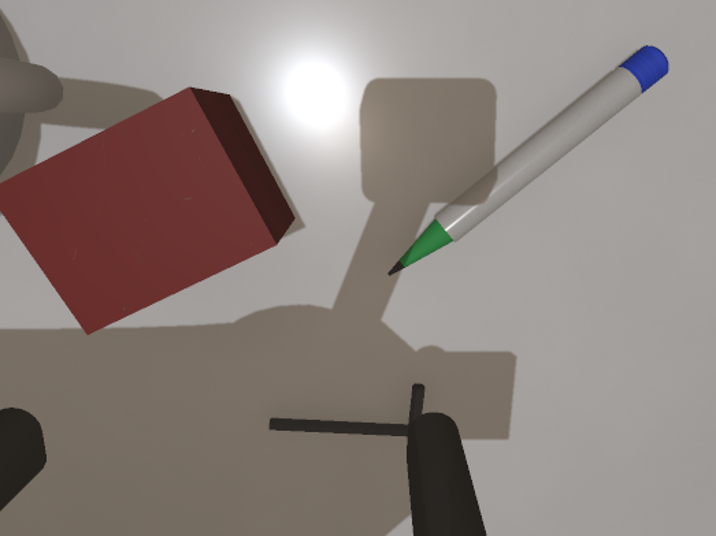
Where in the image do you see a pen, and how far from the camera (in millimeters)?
[540, 152], 140 millimeters

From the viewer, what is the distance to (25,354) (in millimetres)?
172

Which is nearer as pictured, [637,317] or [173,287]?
[173,287]

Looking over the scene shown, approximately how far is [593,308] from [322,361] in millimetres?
95

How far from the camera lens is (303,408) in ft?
0.581

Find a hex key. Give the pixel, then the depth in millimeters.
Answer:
[353, 425], 175 millimeters

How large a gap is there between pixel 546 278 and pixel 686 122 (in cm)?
6.5

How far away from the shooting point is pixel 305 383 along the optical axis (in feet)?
0.572

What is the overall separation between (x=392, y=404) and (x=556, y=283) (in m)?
0.071

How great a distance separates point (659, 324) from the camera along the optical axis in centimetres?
16.7

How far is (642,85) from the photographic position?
13.5cm

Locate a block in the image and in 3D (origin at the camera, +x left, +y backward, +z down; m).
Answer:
[147, 207], at (0.051, -0.121, -0.015)

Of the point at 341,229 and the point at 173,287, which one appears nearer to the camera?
the point at 173,287

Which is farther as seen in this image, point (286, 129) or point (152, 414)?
point (152, 414)

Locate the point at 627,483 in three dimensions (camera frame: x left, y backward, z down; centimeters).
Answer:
(-10.3, -18.6, 8.3)

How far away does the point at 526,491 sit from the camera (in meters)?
0.187

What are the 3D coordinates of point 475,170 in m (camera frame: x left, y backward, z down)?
(-0.037, -0.152, -0.031)

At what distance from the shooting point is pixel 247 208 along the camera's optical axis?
0.397ft

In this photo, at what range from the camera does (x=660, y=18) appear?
5.45 inches

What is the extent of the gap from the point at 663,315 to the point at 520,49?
0.102m
